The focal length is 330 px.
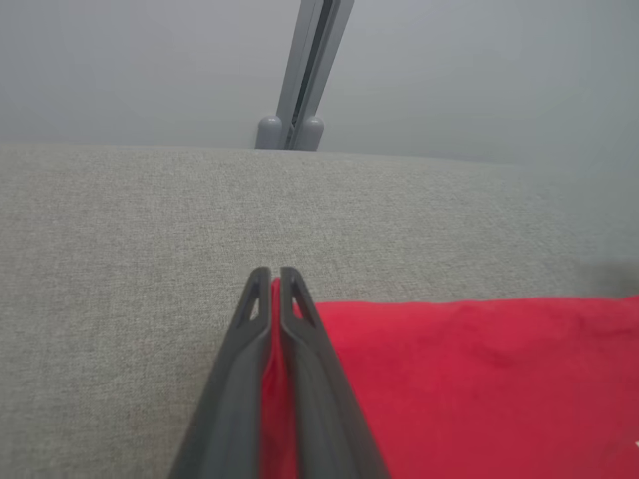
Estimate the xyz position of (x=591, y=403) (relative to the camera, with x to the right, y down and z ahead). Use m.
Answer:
(0.138, 0.084, 0.172)

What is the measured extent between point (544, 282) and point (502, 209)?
8.3 cm

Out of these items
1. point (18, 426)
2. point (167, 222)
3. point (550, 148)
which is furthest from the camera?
point (550, 148)

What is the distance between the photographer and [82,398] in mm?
114

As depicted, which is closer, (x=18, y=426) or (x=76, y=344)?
(x=18, y=426)

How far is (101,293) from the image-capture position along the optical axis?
0.144 meters

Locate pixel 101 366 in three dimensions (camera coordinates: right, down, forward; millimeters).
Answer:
(-91, 53, 124)

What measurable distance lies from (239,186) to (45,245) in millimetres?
122

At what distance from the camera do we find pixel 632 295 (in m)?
0.273

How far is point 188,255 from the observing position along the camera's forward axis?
0.174m

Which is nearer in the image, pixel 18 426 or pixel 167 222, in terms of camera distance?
pixel 18 426

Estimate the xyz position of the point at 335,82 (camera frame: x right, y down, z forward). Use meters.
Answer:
(0.025, -0.248, 0.530)

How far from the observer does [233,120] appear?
0.515 metres

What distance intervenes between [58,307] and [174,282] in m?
0.053

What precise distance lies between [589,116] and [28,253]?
0.946 metres

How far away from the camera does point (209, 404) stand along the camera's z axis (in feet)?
0.194

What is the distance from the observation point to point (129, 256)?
162mm

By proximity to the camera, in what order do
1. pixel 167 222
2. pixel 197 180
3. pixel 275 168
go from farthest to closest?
1. pixel 275 168
2. pixel 197 180
3. pixel 167 222

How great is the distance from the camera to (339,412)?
0.197ft

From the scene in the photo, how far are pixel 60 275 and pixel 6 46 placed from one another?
1.321 feet

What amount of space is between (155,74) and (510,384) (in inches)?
19.90

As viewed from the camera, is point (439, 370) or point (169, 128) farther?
point (169, 128)

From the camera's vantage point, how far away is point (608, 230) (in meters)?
0.345
